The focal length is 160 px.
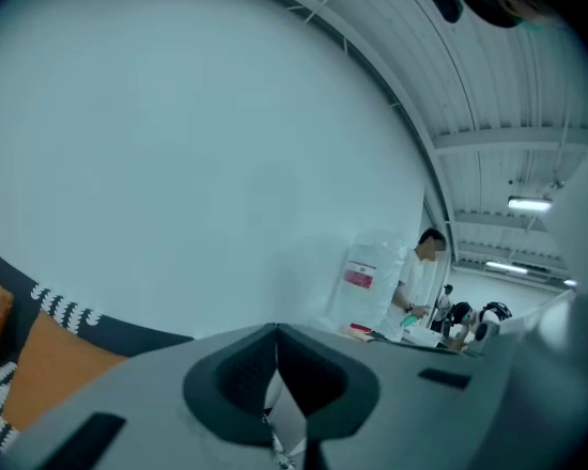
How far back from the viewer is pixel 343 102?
0.85 meters

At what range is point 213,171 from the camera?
496 mm

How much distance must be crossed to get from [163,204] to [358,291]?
80.2cm

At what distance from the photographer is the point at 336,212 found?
81.2 centimetres

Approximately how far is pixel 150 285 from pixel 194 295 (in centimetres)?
15.1

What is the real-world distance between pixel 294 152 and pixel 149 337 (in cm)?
90.5

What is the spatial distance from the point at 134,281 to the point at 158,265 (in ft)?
0.34

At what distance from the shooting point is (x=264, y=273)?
61.0 centimetres

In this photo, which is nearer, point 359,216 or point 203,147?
point 203,147

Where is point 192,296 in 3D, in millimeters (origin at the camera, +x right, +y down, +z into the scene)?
(-344, 209, 466)

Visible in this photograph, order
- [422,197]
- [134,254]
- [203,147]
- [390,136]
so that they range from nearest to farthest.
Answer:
[134,254]
[203,147]
[390,136]
[422,197]

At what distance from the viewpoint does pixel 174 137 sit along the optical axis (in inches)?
16.35

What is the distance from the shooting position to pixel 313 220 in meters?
0.73

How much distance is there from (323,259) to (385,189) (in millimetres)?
758

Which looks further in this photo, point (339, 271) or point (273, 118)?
point (339, 271)

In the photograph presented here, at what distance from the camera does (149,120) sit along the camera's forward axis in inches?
14.04

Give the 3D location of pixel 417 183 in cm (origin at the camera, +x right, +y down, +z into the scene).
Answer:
(133.1, -57.0, 150.7)

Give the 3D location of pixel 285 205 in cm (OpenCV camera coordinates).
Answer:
(-3.2, -12.0, 65.4)

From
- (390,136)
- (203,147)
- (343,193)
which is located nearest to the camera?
(203,147)

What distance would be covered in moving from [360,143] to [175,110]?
3.241ft

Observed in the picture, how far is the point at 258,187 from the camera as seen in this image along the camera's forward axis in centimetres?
58.7

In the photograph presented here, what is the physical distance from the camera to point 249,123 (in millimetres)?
556
